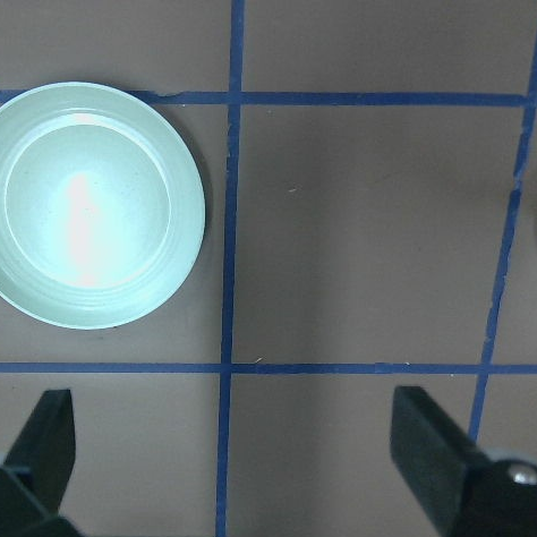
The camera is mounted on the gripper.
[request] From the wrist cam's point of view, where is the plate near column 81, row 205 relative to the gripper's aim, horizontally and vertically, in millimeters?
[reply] 112 mm to the left; 33 mm up
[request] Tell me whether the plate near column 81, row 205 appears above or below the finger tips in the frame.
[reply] above
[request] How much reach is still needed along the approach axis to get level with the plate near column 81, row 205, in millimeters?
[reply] 292 mm
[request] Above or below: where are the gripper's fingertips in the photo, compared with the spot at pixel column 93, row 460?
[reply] above
